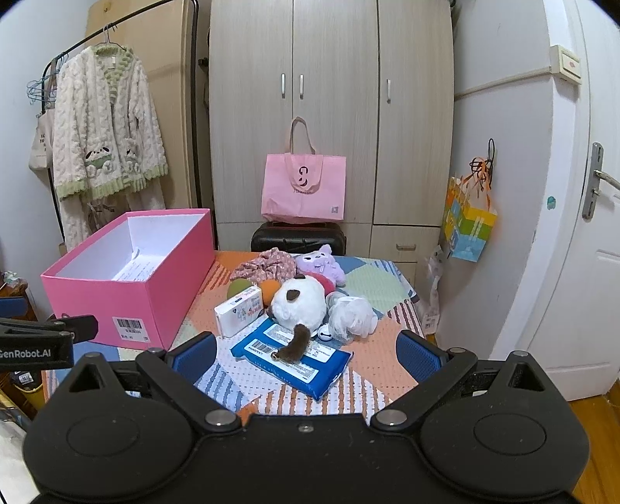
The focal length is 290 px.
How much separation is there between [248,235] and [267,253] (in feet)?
2.62

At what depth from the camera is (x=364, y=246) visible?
1322mm

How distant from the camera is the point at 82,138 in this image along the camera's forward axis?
0.73m

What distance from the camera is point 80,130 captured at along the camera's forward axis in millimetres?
712

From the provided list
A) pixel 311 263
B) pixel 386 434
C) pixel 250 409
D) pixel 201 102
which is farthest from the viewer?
pixel 201 102

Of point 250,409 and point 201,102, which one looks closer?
point 250,409

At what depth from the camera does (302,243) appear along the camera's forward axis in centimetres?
106.9

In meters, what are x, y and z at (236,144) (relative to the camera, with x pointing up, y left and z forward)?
(0.526, 0.287, 1.108)

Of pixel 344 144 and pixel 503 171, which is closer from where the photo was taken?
pixel 503 171

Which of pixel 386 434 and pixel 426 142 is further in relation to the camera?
pixel 426 142

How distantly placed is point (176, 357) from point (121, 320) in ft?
0.98

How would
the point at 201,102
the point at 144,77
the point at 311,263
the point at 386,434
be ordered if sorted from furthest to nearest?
1. the point at 201,102
2. the point at 144,77
3. the point at 311,263
4. the point at 386,434

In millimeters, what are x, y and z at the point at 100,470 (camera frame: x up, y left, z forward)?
(-37, 37, 33)

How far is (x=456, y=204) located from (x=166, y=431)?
1.06 m

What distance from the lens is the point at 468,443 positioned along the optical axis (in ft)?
0.14

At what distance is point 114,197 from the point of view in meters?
1.25

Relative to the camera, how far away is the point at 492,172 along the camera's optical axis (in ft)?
2.62

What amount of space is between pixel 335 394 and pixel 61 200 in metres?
1.09

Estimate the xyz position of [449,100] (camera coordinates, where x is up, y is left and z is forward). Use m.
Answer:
(0.738, -0.632, 0.991)

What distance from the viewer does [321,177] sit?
107.1 cm

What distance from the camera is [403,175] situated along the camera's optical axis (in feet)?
3.82

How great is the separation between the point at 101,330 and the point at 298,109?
105.7 cm

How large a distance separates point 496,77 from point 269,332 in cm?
107.3
